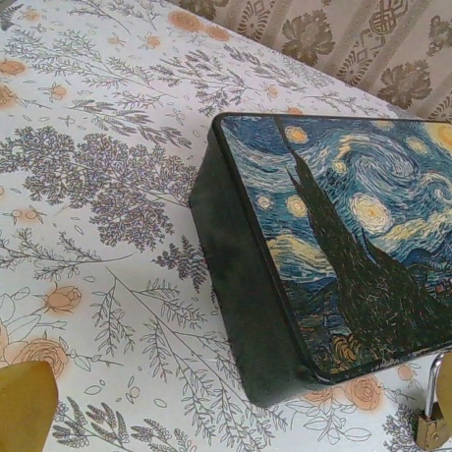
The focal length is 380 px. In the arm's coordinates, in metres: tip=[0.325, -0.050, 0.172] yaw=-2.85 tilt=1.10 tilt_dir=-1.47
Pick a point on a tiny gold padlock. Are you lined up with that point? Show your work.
Tiny gold padlock: pixel (432, 432)
Spot straight below the gripper: (150, 449)
Offset right in the image ~ 0.185 m
Offset up in the image ~ 0.011 m
Image right, in the arm's axes = (cos(yaw), sin(yaw)) = (cos(-2.85), sin(-2.85)) = (-0.958, -0.287)
Image up, in the arm's axes = (-sin(yaw), cos(yaw)) = (0.287, -0.958)
Move = offset right * image right + offset up * image up = 0.185 * (-0.958, -0.287) + 0.011 * (0.287, -0.958) = (-0.174, -0.064) m
Target = tip + move = (0.325, -0.050) + (-0.174, -0.064) = (0.151, -0.114) m
Length of the move = sqrt((-0.174)**2 + (-0.064)**2) = 0.185 m
Lined up (within 0.02 m)? 0.185 >= 0.02, so no
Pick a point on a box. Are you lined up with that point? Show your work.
Box: pixel (367, 246)
Spot straight below the gripper: (150, 449)
Offset right in the image ~ 0.105 m
Offset up in the image ~ 0.102 m
Image right, in the arm's axes = (cos(yaw), sin(yaw)) = (cos(-2.85), sin(-2.85)) = (-0.958, -0.287)
Image up, in the arm's axes = (-sin(yaw), cos(yaw)) = (0.287, -0.958)
Move = offset right * image right + offset up * image up = 0.105 * (-0.958, -0.287) + 0.102 * (0.287, -0.958) = (-0.071, -0.128) m
Target = tip + move = (0.325, -0.050) + (-0.071, -0.128) = (0.254, -0.178) m
Length of the move = sqrt((-0.071)**2 + (-0.128)**2) = 0.146 m
Lined up (within 0.02 m)? 0.146 >= 0.02, so no
